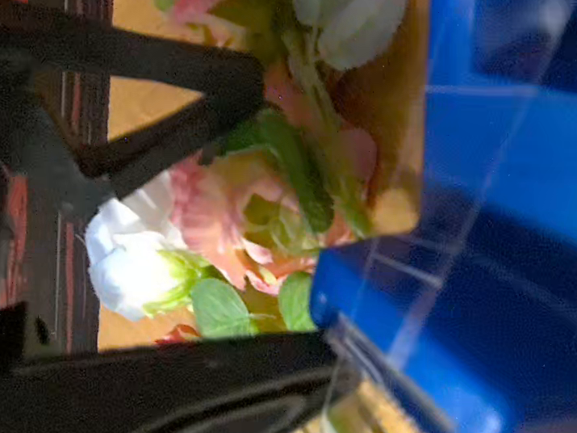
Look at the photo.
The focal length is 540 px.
### Quick one: depth of the point at <533, 219>? Answer in a sentence.
It's roughly 0.075 m from the lens.

### Report the depth value at the point at <464, 31>. Tell me briefly.
About 0.085 m from the camera.

### For this image, determine the depth of the point at <474, 128>. Answer in a sentence.
I'd estimate 0.084 m.

### How far do you reckon the point at <574, 21> is from the point at <499, 19>? Tell me briefly.
Roughly 0.011 m.

